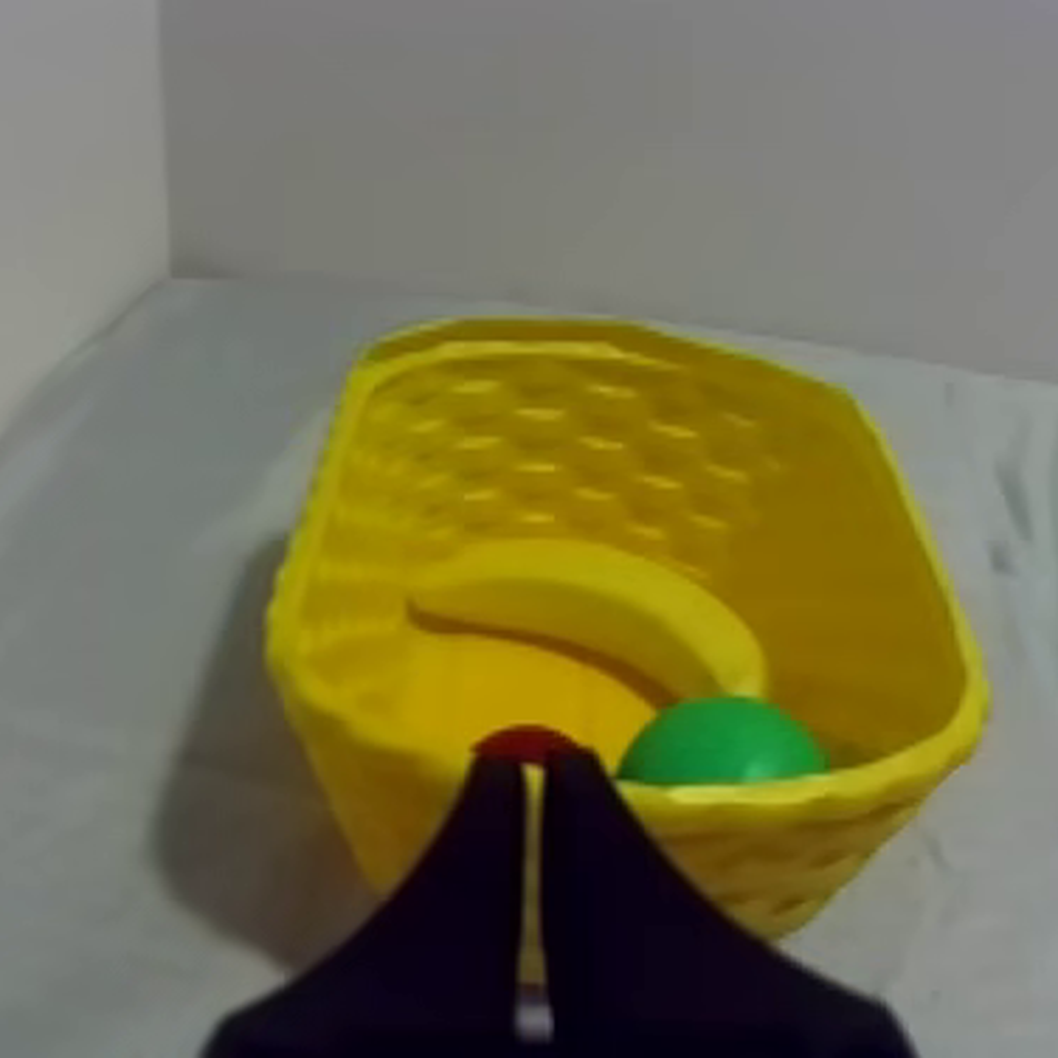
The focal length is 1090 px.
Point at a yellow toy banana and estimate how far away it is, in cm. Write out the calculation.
Position in the image: (558, 589)
Edge pixels: (450, 557), (765, 663)
Size in pixels = √((765 − 450)² + (663 − 557)²) = 332 px
Physical size ≈ 13.2 cm
Depth = focal length × physical size / size in pixels = 1090 × 13.2 / 332 = 43.3 cm
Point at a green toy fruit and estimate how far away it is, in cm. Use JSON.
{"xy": [716, 741], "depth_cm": 30.4}
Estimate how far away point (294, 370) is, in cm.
61.8
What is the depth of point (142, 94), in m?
0.649
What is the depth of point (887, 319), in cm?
69.3
